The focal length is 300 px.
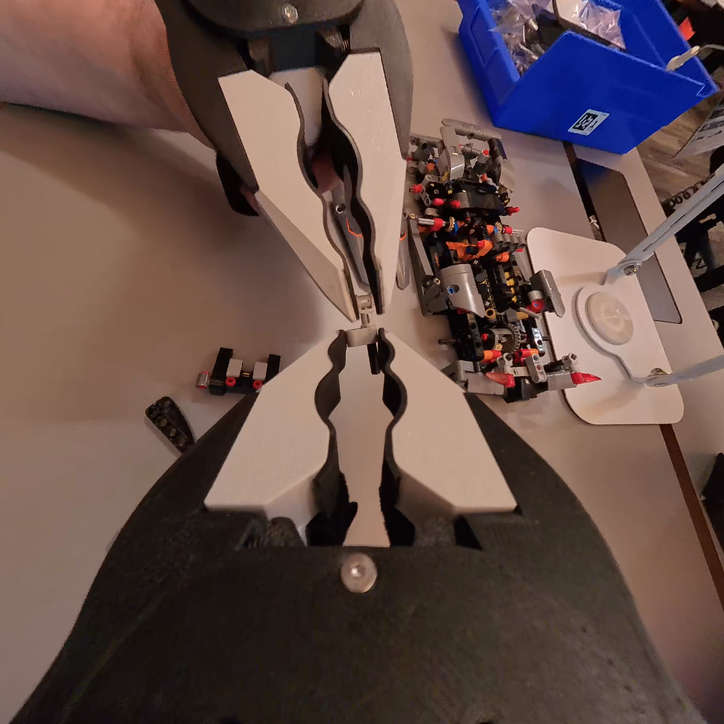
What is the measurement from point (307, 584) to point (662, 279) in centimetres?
56.8

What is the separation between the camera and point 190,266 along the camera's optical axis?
22.1 centimetres

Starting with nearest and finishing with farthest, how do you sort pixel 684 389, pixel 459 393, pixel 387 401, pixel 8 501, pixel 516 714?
1. pixel 516 714
2. pixel 459 393
3. pixel 387 401
4. pixel 8 501
5. pixel 684 389

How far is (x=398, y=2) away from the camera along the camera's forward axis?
42.0 centimetres

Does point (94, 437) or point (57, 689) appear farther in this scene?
point (94, 437)

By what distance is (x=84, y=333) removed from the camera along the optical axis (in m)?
0.19

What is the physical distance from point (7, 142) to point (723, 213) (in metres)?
2.58

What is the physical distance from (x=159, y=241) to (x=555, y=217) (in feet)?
1.40

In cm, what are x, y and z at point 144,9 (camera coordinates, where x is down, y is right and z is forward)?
(-18.7, -11.6, 16.1)

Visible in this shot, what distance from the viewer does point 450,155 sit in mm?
264

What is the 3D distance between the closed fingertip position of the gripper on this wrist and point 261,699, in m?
0.13

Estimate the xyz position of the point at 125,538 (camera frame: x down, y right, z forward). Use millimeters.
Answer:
(33, -44, 57)

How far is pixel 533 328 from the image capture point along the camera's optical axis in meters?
0.27

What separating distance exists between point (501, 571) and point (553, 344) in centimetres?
30.8

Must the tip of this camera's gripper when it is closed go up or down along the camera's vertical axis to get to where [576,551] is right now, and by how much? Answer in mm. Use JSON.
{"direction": "down", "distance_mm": 50}

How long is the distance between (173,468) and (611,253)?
1.640 ft

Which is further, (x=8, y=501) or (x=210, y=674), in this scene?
(x=8, y=501)

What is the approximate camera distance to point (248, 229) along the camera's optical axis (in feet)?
0.80

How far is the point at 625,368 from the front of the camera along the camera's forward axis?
31.8cm

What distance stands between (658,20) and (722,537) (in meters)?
0.68

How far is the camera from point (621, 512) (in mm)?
269

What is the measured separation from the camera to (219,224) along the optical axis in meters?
0.24

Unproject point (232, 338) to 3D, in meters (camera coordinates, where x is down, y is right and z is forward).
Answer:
(-0.017, -0.092, 0.214)

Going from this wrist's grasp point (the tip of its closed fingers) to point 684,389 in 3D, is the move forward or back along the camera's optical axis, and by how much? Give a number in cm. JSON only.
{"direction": "forward", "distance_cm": 19.6}

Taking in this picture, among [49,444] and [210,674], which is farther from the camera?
[49,444]

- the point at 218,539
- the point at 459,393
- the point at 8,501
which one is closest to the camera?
the point at 218,539

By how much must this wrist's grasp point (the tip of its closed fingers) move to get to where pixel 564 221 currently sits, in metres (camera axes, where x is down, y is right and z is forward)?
(-0.161, 0.254, 0.228)
